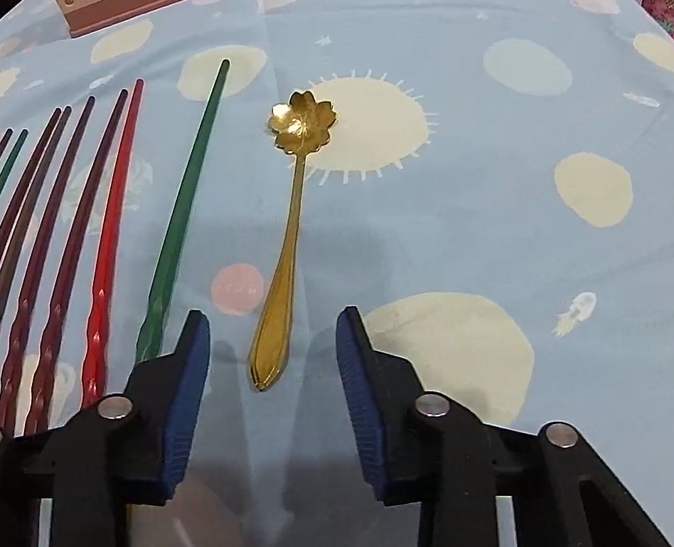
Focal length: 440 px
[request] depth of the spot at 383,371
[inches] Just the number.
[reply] 3.7
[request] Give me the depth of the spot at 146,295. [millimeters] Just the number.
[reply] 151
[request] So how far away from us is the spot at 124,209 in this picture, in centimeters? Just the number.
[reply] 17.4
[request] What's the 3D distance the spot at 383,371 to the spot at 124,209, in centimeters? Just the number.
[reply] 13.8
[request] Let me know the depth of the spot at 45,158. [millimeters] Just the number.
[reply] 198
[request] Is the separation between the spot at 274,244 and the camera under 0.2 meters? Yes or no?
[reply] yes
